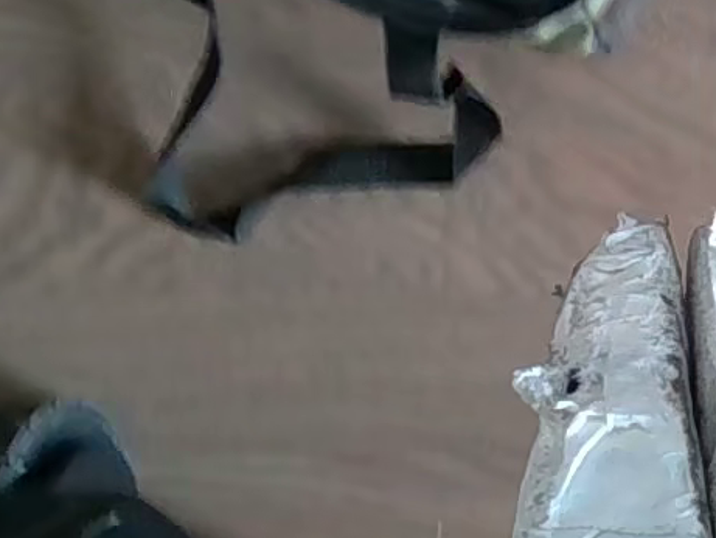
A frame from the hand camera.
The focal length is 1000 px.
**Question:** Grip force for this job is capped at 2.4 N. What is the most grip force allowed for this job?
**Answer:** The grip force is limited to 2.4 N.

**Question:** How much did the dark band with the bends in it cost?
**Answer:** The photo can't tell us its price.

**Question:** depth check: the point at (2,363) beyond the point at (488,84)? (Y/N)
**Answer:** Y

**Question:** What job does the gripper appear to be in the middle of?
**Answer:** It isn't holding anything clearly, but it seems to be moving near a dark item with a strap, perhaps to pick it up.

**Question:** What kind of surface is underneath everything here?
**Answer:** It is a brownish surface with a faint grain that looks like wood.

